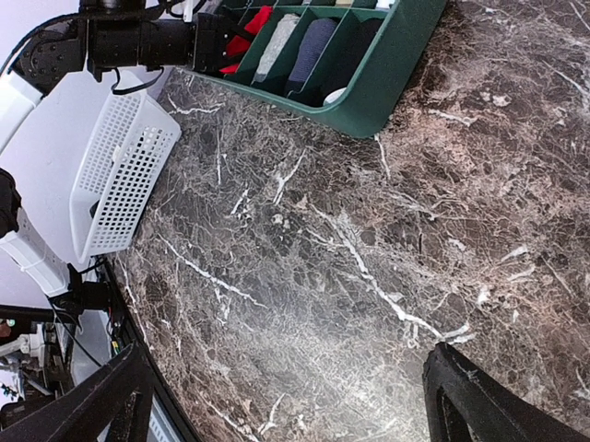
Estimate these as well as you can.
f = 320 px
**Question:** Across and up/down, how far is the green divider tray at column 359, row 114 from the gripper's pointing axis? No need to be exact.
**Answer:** right by 6 centimetres, up by 6 centimetres

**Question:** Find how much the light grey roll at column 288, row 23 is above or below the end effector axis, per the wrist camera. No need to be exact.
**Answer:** up by 16 centimetres

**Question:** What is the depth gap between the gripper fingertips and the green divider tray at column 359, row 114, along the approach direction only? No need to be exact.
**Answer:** roughly 20 centimetres

